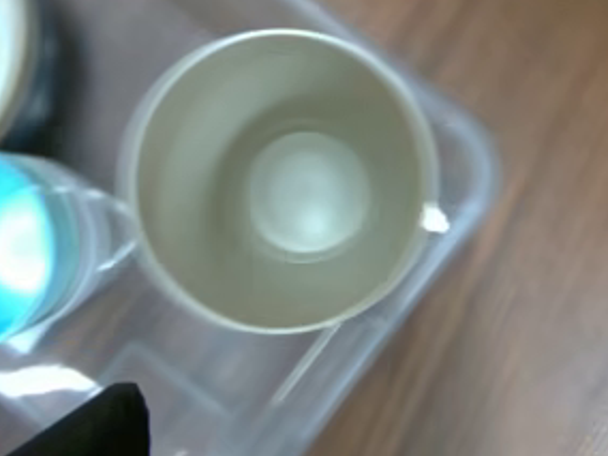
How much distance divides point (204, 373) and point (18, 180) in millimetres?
164

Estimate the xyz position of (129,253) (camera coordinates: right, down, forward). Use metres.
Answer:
(-0.098, 0.014, 0.417)

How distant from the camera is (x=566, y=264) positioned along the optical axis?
16.00 inches

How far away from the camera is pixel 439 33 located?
1.335ft

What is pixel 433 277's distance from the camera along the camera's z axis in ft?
1.348

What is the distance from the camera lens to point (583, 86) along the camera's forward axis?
0.403 metres

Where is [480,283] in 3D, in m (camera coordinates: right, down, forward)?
(0.106, 0.033, 0.409)

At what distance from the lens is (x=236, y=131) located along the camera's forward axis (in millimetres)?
289

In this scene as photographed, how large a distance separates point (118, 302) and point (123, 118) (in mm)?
106

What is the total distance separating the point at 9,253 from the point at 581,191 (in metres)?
0.310

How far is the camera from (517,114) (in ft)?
1.331

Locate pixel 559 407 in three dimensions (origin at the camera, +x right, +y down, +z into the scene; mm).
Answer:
(154, 108, 409)

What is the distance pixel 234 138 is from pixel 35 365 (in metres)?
0.210

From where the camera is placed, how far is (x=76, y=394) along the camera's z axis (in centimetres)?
42.0

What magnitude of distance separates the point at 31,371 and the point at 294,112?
22.6cm

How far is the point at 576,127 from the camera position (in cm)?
40.4

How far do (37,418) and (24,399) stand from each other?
13mm

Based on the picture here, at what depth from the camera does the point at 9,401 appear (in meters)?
0.422
